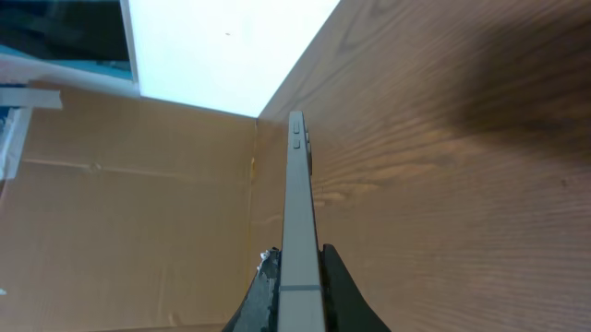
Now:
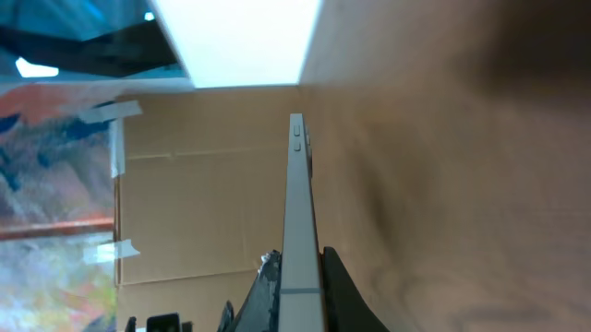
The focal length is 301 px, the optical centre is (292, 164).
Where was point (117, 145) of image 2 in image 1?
[13, 140]
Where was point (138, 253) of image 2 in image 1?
[3, 292]
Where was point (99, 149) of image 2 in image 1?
out of view
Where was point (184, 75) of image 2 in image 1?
[131, 77]
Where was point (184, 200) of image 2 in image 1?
[92, 226]
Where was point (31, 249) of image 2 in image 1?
out of view
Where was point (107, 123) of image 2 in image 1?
[7, 109]
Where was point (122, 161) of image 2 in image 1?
[15, 162]
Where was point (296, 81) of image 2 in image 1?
[257, 115]
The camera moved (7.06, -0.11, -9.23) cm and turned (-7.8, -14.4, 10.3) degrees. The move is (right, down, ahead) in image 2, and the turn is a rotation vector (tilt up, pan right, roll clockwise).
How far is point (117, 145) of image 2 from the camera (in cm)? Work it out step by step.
Match in image 1: (13, 140)
Lens distortion: small
With the camera's turn undone = (13, 140) rotated by (7.8, 14.4, -10.3) degrees = (124, 142)
Shift in x = 124 - 117 = 7 px, too small to triangulate
Depth: about 94.6 cm
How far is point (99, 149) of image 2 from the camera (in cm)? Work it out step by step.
Match in image 1: out of view, so can't triangulate
Depth: about 94.3 cm
